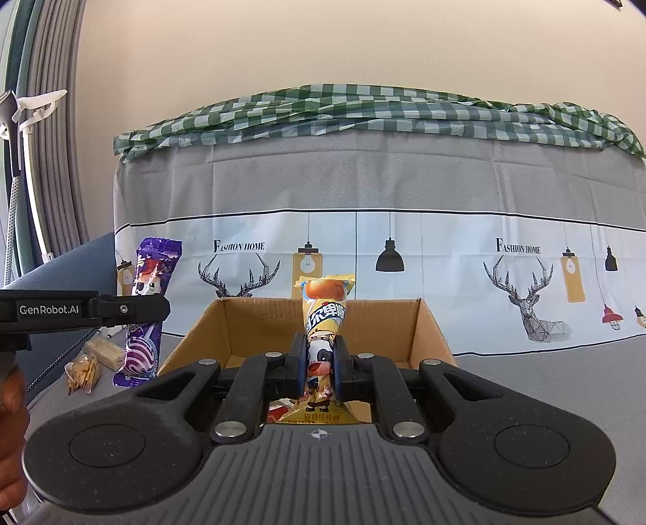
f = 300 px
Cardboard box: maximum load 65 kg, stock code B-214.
i need the depth for the deer-print cloth seen at x=363, y=242
61.4cm.
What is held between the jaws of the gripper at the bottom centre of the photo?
a yellow snack packet
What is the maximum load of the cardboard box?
65 kg
Of the two, the purple packet seen at x=143, y=351 and the yellow snack packet seen at x=325, y=311, which is closest to the camera?
The yellow snack packet.
Is the camera more than 120cm away from the green checked cloth seen at x=363, y=109?
No.
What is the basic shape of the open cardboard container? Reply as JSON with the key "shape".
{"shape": "rectangular box"}
Give the depth of the spot at x=522, y=198 relative to the camera.
56.1cm.
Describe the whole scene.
A black gripper is in front of an open cardboard box, with snack packets around it on a grey surface. Behind the box is a grey cover with a white band printed with deer and lamps, and a green and white checked cloth lies along the top. A second black tool marked Robotics comes in from the left, with part of a hand below it.
